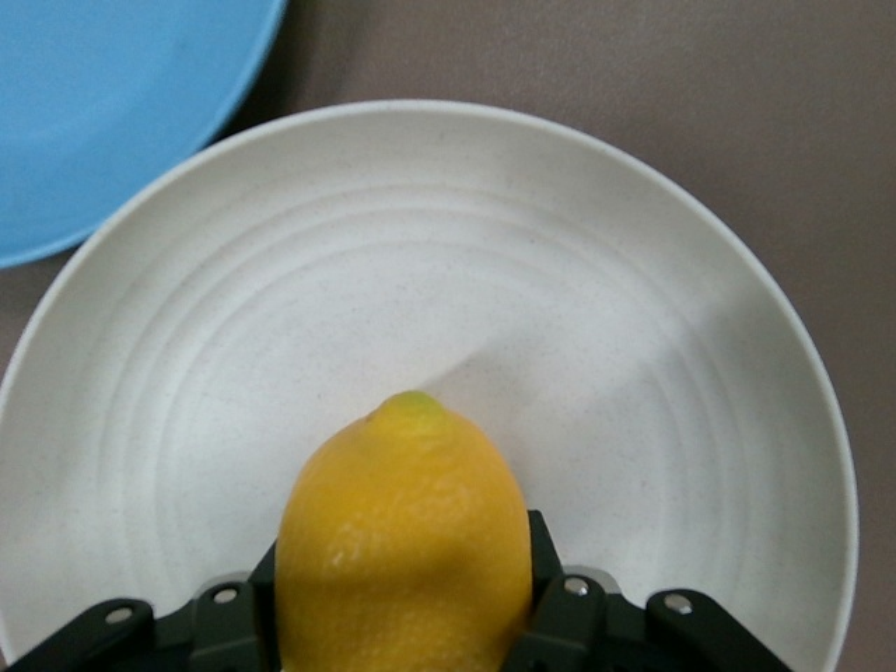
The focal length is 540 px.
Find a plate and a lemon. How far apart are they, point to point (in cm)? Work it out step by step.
Plate: at (350, 255), depth ≈ 15.2 cm
Lemon: at (402, 574), depth ≈ 10.4 cm
Difference in the image plane ≈ 7.1 cm
Depth difference = 15.2 − 10.4 = 4.8 cm
Distance = √(difference in the image plane² + depth difference²) = √(7.1² + 4.8²) = 8.6 cm
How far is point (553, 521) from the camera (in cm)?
16.3
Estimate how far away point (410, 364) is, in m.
0.158
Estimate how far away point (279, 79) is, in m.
0.155
